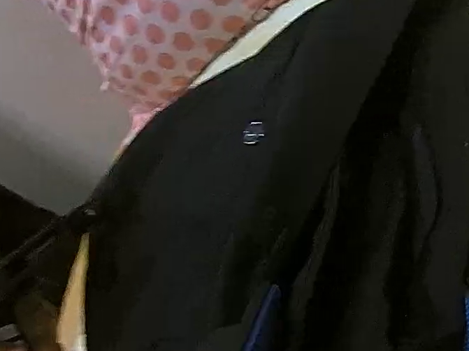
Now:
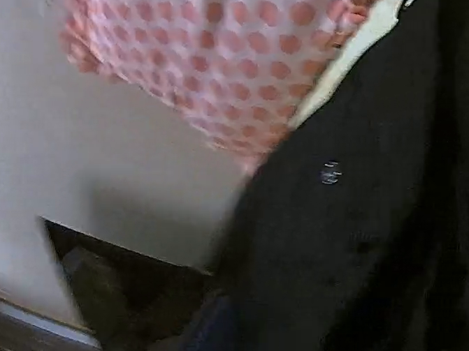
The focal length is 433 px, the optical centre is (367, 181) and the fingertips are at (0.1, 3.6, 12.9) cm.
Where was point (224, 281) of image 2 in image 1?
[100, 232]
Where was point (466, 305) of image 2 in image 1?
[429, 293]
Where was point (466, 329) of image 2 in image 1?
[414, 318]
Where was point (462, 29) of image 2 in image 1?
[439, 13]
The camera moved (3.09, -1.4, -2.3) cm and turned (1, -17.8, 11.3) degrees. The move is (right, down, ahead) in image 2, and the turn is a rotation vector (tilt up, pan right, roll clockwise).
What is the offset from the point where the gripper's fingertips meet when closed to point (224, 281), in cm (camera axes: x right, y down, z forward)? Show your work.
Match in image 1: (100, 232)
Lens distortion: too large to triangulate
Depth ≈ 35.1 cm
Right of the camera ≈ -12.3 cm
Down from the camera ≈ 8.6 cm
From the fingertips = (right, down, depth) - fingertips = (-12.3, 8.6, 35.1) - (0.1, 3.6, 12.9) = (-12.4, 5.0, 22.2) cm
If I closed now, would that point be between the fingertips? no
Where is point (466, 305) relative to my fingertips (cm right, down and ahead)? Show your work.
Match in image 1: (429, 293)
Lens distortion: small
Corrected for the turn = (429, 293) rotated by (-1, 17.8, -11.3) degrees = (603, 284)
Shift in x = 603 - 466 = 137 px
Pixels from centre = 603 - 367 = 236 px
Depth = (focal length · move right - pixels from centre · move ahead) / shift = (433 · 3.09 - 236 · (-2.3)) / 137 = (1337.97 - (-542.8)) / 137 = 1880.77 / 137 = 13.7 cm
Right of the camera ≈ 3.3 cm
Down from the camera ≈ 4.1 cm
From the fingertips = (right, down, depth) - fingertips = (3.3, 4.1, 13.7) - (0.1, 3.6, 12.9) = (3.2, 0.5, 0.8) cm
If I closed now, would that point be between the fingertips? maybe
